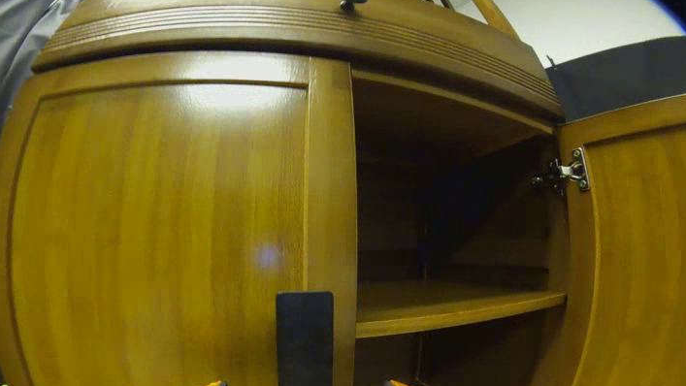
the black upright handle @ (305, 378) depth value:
5 in
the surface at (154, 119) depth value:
7 in
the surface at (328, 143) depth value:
8 in
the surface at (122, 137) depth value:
6 in
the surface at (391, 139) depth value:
16 in
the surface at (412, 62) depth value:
9 in
